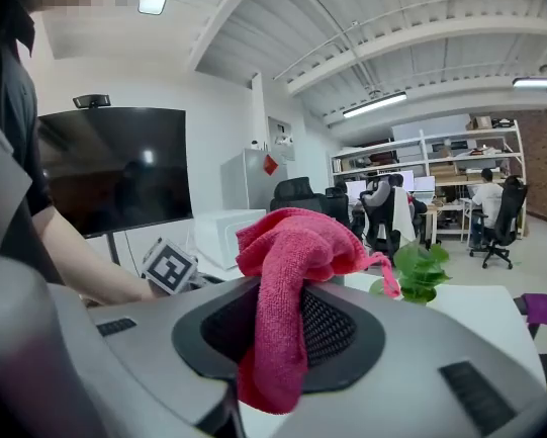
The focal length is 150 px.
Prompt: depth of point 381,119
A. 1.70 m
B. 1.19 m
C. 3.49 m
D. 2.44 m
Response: D

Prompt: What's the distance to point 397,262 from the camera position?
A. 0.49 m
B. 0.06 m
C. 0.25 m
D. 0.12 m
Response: C

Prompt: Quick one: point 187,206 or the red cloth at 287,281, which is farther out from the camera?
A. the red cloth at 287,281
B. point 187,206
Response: B

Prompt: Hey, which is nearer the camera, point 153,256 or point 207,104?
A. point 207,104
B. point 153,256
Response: B

